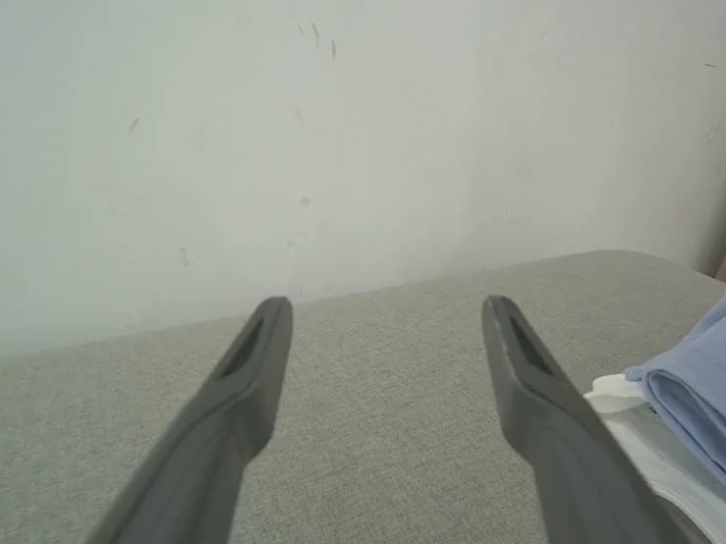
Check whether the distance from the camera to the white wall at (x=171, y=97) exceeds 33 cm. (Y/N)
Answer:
Y.
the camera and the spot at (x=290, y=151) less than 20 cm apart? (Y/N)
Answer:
N.
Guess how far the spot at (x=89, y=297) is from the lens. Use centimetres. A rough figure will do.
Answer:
47 cm or so.
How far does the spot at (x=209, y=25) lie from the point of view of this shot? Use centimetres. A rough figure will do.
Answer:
40 cm.
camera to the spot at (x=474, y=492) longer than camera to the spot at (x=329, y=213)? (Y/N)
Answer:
N.
